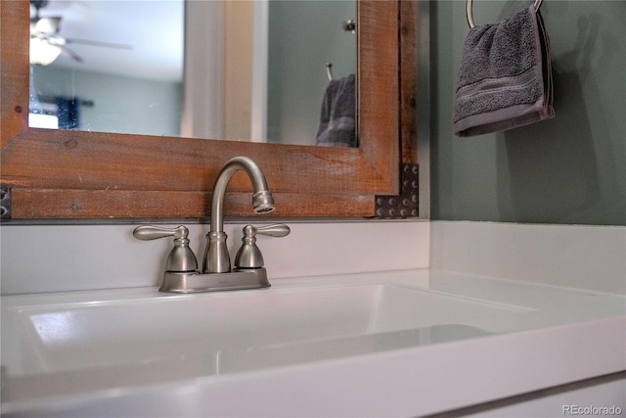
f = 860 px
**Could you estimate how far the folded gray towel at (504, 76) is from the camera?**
Approx. 135.3 cm.

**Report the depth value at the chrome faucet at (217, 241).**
Approx. 131.9 cm.

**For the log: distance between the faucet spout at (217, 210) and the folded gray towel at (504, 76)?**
Approx. 49.8 cm.

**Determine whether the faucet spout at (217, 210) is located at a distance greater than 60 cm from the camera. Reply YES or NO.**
YES.

